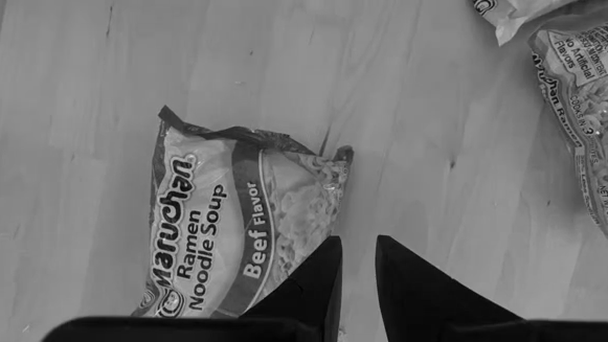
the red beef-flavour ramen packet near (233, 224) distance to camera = 18.6 centimeters
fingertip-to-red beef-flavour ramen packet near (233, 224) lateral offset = 6.0 centimeters to the left
